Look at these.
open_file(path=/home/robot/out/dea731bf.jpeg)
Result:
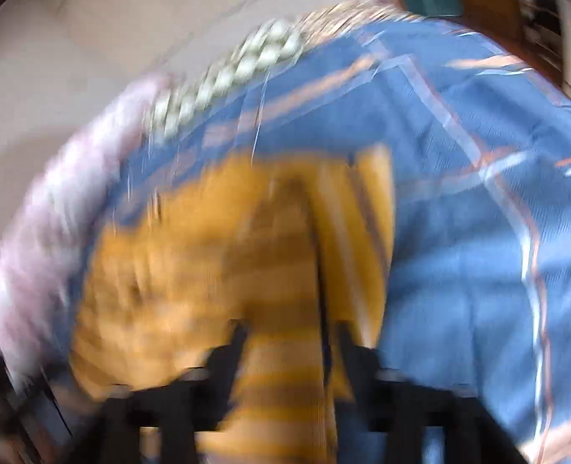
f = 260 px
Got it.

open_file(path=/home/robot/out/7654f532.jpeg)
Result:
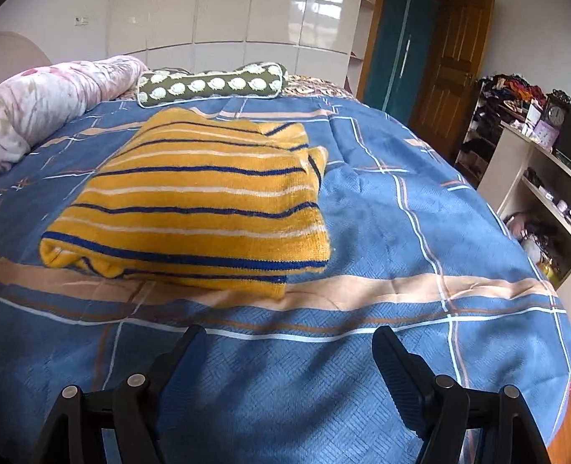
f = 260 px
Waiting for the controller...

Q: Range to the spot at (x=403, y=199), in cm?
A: 26.9 cm
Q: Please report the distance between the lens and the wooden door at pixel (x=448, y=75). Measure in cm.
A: 196.9 cm
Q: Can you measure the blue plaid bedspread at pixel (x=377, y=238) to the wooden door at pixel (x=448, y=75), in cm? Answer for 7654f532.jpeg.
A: 297.7 cm
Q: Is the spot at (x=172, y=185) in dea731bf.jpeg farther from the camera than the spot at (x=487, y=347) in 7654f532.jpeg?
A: yes
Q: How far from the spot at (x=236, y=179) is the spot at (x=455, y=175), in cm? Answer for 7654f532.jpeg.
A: 37.2 cm
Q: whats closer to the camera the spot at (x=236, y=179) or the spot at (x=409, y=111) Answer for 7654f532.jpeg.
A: the spot at (x=236, y=179)
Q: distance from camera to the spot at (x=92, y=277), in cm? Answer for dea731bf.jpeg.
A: 34.7 cm
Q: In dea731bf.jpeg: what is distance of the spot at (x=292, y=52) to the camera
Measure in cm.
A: 42.2 cm
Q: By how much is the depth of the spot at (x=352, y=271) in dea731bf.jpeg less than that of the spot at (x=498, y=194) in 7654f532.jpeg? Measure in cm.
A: 104.4 cm
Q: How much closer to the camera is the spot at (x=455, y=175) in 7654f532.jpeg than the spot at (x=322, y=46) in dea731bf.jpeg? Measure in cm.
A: 7.6 cm
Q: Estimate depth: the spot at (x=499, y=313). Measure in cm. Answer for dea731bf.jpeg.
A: 9.8 cm
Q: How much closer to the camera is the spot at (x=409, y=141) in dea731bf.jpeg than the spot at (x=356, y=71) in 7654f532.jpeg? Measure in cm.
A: 209.7 cm
